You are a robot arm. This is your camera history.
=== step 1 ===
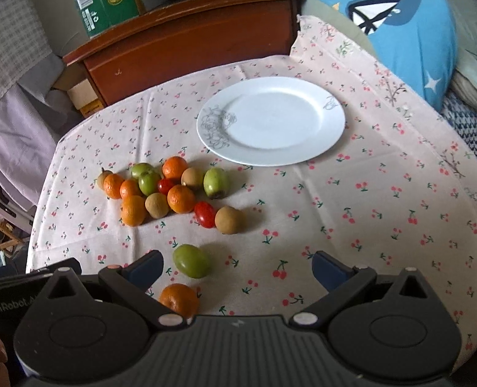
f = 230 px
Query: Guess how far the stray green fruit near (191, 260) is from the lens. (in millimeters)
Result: 188 millimetres
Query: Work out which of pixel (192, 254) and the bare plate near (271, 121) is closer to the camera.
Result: Pixel (192, 254)
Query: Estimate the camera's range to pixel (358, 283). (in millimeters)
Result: 72 millimetres
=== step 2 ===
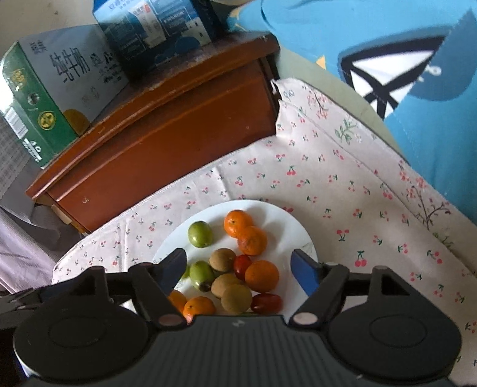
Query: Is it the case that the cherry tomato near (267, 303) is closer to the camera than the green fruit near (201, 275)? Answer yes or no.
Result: Yes
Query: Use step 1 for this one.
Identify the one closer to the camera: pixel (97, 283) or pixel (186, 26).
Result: Pixel (97, 283)
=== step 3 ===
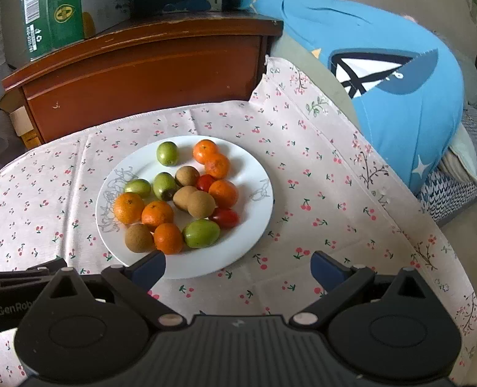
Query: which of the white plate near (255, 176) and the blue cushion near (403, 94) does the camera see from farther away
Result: The white plate
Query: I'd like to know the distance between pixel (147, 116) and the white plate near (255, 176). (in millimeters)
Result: 235 millimetres
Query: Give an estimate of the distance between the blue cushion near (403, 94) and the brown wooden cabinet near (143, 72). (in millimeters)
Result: 362 millimetres
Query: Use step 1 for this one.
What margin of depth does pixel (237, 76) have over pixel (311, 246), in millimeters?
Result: 201 millimetres
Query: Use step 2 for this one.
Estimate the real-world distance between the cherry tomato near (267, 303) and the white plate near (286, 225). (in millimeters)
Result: 90 millimetres
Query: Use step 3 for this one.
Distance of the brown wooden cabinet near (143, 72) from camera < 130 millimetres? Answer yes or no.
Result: No
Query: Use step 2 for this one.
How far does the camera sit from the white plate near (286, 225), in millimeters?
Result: 245 millimetres
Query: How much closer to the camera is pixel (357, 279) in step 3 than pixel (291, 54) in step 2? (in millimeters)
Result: 177 millimetres
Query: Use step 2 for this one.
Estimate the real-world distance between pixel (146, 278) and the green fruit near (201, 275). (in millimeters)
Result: 156 millimetres
